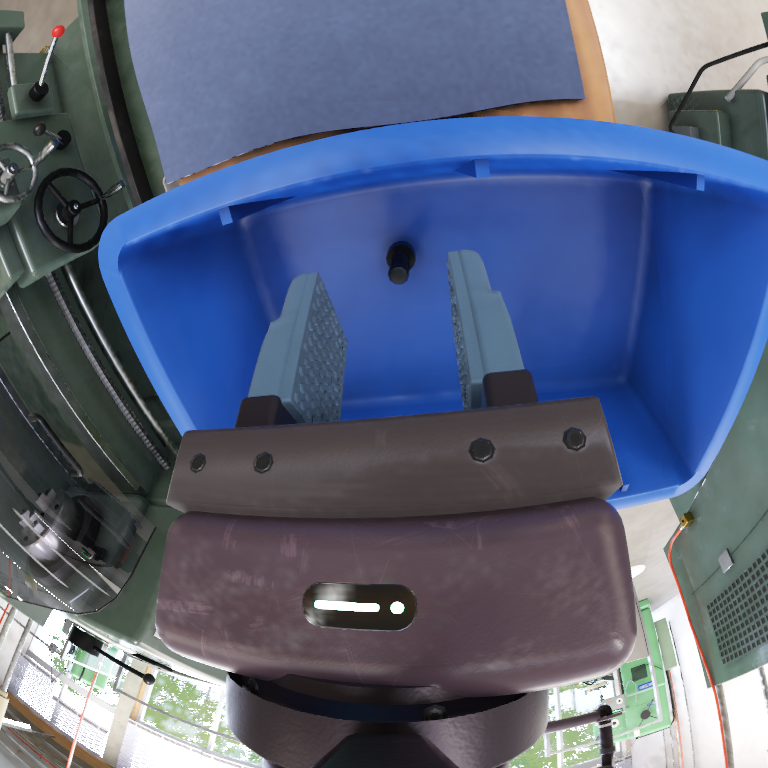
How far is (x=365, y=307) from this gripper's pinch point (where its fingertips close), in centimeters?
9.0

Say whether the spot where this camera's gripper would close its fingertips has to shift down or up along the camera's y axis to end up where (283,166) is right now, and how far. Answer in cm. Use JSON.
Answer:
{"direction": "up", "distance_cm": 3.2}

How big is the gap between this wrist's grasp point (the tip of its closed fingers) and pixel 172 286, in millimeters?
100

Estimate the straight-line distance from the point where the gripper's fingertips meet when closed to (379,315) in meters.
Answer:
0.091

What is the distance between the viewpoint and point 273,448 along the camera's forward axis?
0.071 m

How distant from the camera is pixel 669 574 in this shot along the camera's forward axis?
9.223 ft

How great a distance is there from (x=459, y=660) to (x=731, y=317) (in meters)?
0.183

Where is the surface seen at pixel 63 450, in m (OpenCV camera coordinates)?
(-0.493, 0.102, 0.392)

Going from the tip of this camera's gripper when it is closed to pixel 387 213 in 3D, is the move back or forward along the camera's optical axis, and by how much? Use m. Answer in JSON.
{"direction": "forward", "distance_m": 0.053}

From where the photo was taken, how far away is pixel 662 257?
15.7cm

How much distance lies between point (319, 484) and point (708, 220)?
20.2 cm

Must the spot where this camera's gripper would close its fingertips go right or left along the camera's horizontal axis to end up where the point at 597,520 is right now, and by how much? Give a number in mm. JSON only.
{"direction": "right", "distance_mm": 33}

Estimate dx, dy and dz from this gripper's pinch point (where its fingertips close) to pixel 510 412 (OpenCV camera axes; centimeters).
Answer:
(2.1, 3.5, -6.3)

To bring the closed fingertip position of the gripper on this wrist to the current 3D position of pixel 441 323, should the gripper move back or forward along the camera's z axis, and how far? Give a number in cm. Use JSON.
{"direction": "forward", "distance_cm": 9.0}

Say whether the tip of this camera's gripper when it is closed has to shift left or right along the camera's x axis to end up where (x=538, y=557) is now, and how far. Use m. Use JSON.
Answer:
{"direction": "right", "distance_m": 0.022}

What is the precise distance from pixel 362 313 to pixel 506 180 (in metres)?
0.116

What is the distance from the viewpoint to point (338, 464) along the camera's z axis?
66mm

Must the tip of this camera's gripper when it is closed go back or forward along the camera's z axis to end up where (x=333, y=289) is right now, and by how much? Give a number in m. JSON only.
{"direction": "forward", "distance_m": 0.082}

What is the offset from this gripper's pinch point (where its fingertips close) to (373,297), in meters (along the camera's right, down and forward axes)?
(-0.009, -0.022, 0.084)

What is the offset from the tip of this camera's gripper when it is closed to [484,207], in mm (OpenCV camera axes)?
(52, -66, 46)
